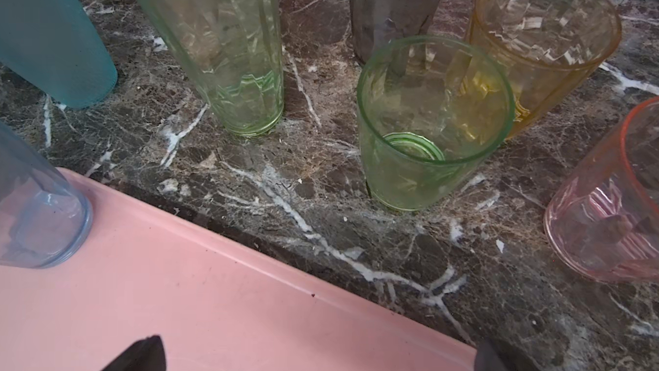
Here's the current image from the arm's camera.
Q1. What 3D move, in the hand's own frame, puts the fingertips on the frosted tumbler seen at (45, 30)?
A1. 19.7 cm to the left; 6.4 cm up; 20.1 cm forward

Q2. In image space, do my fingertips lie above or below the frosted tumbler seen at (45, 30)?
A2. below

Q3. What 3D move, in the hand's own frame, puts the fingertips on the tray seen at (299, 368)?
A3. 0.9 cm to the left; 10.8 cm down; 6.9 cm forward

